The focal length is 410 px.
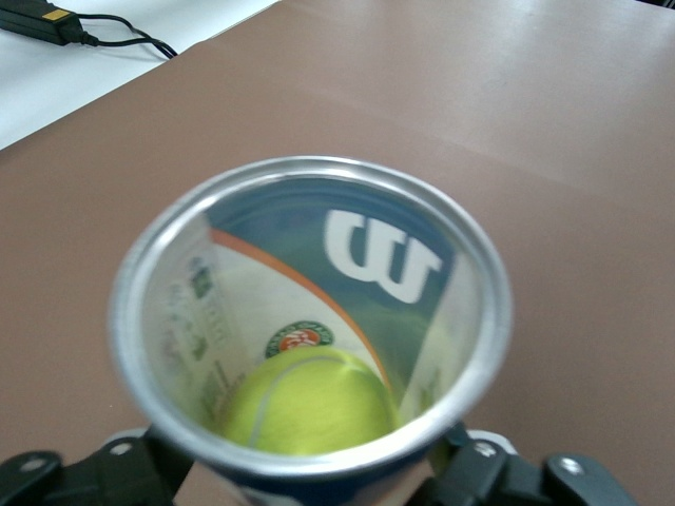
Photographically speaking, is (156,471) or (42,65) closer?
(156,471)

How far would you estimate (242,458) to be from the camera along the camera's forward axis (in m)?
0.091

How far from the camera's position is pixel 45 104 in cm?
47.2

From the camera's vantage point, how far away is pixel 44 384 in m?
0.262

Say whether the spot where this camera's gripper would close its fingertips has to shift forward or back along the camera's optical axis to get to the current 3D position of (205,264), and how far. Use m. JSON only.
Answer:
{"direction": "back", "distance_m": 0.019}

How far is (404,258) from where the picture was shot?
0.152 m

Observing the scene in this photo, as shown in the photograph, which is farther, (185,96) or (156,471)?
(185,96)

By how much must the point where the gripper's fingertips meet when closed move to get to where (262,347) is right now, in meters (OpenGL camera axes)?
(-0.025, 0.022, -0.019)

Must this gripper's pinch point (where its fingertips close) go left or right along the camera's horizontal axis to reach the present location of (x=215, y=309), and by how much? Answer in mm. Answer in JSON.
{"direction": "left", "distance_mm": 37}

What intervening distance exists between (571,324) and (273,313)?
26.3 centimetres

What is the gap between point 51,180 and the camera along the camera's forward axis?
0.382m

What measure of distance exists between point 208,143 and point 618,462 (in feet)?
1.458

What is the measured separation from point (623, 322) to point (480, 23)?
23.81 inches

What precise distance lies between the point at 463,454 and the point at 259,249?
0.323 feet

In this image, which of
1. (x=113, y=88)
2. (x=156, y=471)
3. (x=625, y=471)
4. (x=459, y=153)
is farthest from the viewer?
(x=113, y=88)

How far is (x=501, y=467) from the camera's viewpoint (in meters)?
0.102

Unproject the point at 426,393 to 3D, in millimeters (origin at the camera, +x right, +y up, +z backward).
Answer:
(32, -51, -153)

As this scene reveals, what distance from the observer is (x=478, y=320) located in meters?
0.126

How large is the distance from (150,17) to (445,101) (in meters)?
0.477

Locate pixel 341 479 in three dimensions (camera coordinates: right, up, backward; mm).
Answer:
(0, -51, -93)

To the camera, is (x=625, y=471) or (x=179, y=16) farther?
(x=179, y=16)

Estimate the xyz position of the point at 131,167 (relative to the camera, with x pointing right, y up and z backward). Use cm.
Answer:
(-20.8, 9.0, -40.3)

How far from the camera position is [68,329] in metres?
0.288

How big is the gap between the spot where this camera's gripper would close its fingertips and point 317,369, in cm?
2.0

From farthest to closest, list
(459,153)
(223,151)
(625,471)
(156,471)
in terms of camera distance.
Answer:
(459,153), (223,151), (625,471), (156,471)

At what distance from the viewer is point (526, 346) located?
31.0cm

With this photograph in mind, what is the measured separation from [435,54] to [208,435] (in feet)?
2.148
